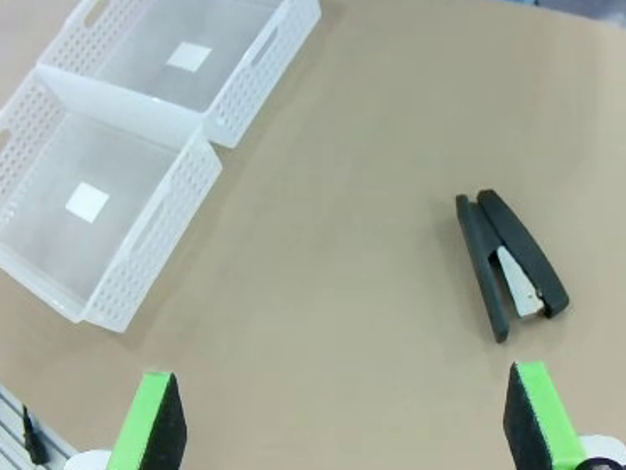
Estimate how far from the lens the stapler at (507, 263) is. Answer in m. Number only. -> 0.456
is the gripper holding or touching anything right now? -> no, the fingers are apart with nothing between them.
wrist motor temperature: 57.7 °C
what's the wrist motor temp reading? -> 57.7 °c
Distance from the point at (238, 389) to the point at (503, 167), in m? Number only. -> 0.298
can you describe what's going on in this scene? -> a black stapler is lying on a tan tabletop, off to the right. two white plastic baskets with perforated sides sit next to each other at the upper left. two gripper fingers with bright green on them reach in from the bottom of the view.
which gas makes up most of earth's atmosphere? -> nitrogen
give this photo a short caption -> stapler and white baskets on a table
